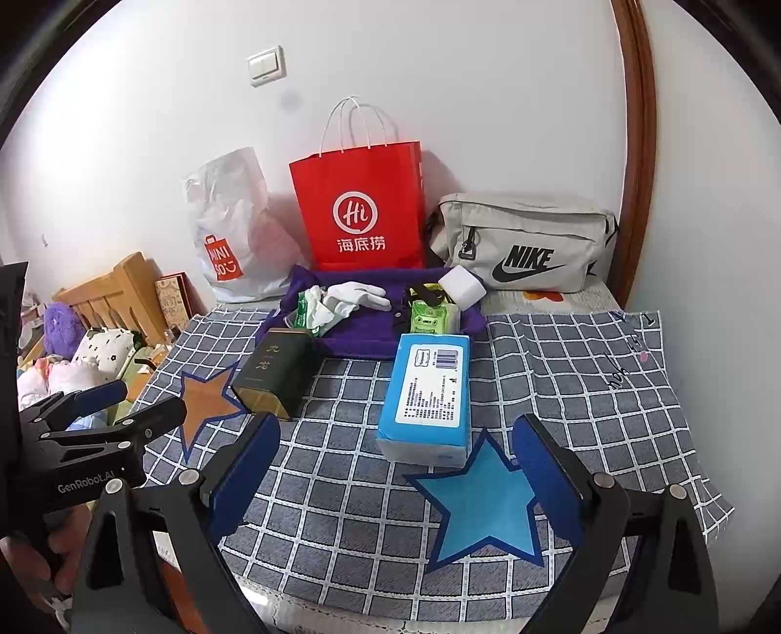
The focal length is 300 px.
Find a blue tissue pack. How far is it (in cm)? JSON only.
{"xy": [424, 419], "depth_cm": 28.9}
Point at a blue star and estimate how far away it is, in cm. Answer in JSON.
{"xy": [486, 500], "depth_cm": 25.9}
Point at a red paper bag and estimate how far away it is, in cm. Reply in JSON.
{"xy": [361, 203], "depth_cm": 50.6}
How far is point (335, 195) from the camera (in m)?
0.502
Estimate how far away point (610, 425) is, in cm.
29.5
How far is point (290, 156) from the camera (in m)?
0.562
